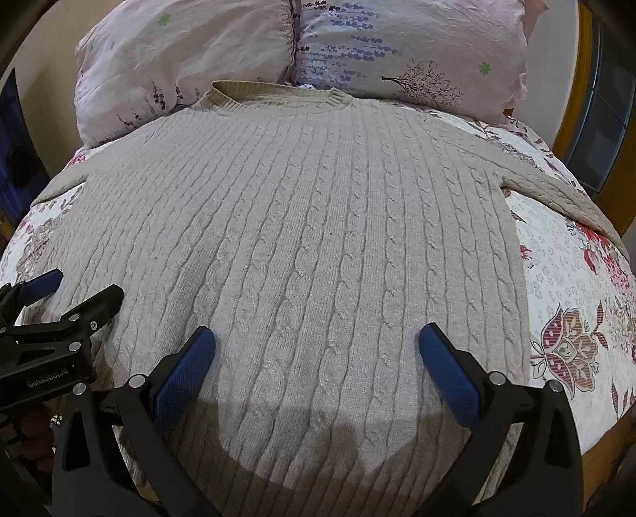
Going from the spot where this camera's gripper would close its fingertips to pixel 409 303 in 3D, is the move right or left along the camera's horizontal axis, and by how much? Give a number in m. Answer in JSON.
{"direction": "right", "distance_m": 0.048}

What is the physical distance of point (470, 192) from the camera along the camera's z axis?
0.178m

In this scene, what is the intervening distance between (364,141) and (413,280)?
0.168 meters

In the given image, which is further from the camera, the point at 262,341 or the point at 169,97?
the point at 169,97

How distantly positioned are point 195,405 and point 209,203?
0.142 m

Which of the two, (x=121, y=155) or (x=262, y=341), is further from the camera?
(x=121, y=155)

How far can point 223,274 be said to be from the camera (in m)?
0.134

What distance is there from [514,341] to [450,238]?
8.1 cm

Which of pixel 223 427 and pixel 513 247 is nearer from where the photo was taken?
pixel 223 427

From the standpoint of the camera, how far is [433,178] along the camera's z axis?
192 millimetres

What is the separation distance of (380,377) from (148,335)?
0.123 m

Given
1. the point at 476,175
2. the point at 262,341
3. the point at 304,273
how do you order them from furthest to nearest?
the point at 476,175 > the point at 304,273 > the point at 262,341

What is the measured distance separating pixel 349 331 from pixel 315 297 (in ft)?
0.084

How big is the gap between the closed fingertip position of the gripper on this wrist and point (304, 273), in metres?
0.030

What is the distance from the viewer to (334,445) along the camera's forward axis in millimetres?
81

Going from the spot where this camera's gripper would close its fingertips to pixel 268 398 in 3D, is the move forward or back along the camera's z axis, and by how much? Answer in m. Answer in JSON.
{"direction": "back", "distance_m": 0.035}

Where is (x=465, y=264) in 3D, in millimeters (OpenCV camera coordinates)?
(94, 3, 136)

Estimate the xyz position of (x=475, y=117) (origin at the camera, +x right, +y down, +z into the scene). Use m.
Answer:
(0.288, -0.258, 0.320)

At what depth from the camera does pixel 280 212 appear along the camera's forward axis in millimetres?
165

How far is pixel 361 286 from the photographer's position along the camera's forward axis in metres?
0.130

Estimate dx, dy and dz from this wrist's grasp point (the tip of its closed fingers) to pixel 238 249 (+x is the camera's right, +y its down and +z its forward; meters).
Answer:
(-0.049, -0.042, 0.016)

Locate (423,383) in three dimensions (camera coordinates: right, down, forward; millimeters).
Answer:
(50, 58, 97)

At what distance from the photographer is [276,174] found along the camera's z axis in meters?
0.195

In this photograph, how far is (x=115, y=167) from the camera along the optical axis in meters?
0.239

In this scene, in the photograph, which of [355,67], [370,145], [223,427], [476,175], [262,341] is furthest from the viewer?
[355,67]

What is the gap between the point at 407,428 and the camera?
8.4 centimetres

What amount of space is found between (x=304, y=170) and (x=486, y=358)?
0.189 metres
